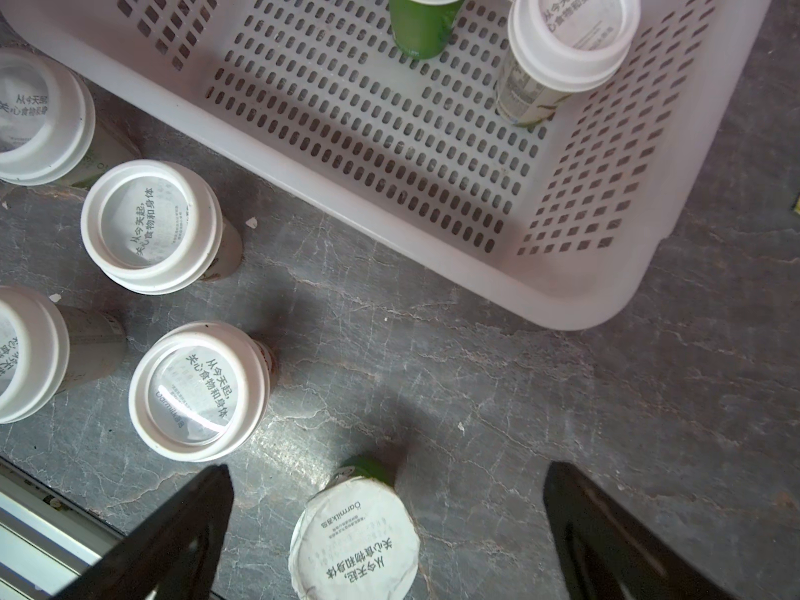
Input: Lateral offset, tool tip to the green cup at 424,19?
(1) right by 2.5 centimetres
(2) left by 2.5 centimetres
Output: (1)
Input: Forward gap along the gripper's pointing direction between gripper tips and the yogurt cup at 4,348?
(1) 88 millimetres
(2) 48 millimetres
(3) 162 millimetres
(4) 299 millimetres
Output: (1)
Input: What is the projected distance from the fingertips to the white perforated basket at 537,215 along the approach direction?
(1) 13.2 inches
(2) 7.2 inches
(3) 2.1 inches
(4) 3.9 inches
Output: (2)
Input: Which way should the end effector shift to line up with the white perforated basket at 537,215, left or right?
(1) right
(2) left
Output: (1)
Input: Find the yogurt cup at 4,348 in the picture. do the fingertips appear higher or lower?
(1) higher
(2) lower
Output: (2)
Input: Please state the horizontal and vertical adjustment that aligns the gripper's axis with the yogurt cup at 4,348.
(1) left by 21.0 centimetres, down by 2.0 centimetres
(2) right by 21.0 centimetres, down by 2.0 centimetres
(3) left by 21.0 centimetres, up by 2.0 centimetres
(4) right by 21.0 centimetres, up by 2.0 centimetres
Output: (1)
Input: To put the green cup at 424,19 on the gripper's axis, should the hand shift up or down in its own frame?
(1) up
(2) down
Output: (1)
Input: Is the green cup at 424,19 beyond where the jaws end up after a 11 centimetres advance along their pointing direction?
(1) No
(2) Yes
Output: (2)
